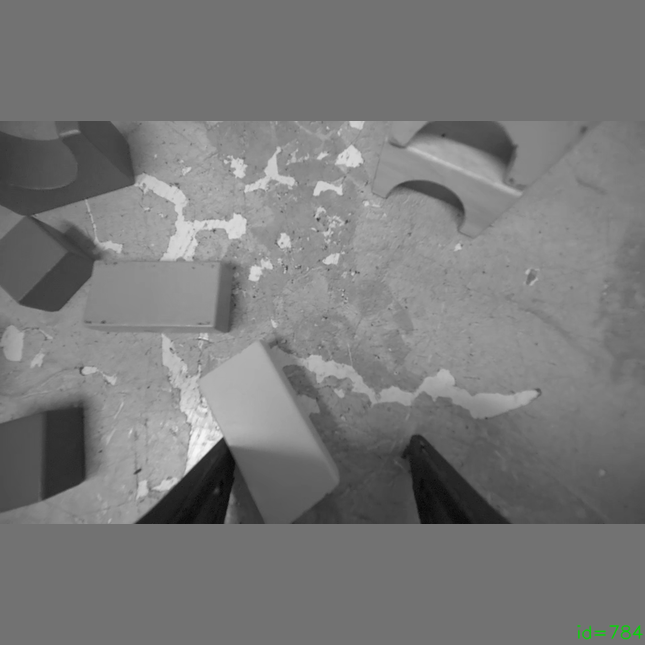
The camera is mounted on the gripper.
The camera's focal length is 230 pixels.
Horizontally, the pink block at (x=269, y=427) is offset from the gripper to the left.
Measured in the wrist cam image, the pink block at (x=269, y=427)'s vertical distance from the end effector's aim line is 1.7 centimeters up.
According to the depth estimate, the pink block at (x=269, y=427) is 8.4 centimeters from the camera.
